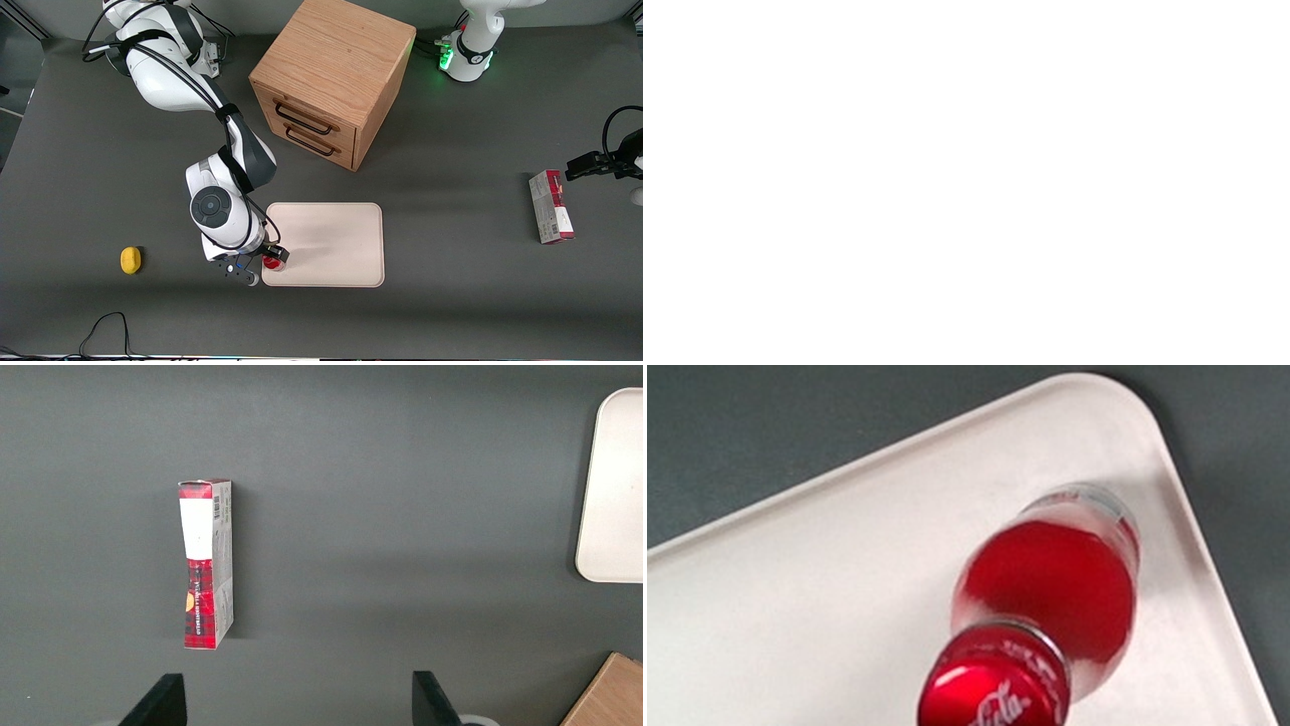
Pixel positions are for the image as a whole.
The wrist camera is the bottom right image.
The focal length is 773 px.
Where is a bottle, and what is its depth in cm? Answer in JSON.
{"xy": [1019, 654], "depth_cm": 15.3}
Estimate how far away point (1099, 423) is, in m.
0.31
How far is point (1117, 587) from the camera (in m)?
0.21
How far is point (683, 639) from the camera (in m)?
0.33
